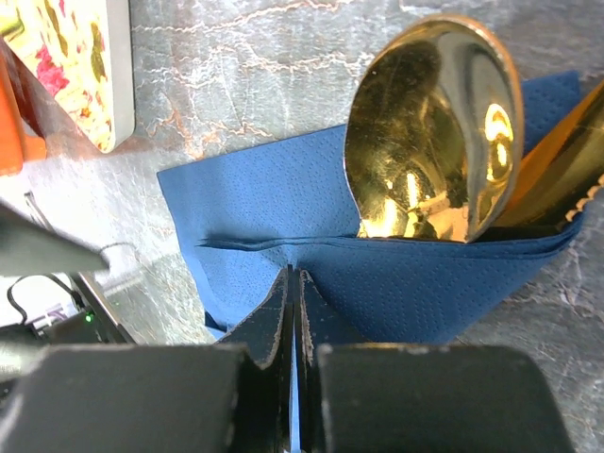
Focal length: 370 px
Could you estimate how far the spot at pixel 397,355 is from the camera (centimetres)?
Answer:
3.3cm
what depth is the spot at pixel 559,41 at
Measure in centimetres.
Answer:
7.0cm
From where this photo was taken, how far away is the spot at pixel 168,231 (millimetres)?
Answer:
238mm
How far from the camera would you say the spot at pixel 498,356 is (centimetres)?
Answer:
3.3cm
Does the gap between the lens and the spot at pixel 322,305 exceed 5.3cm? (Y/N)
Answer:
Y
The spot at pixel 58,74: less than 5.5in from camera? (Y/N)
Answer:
N
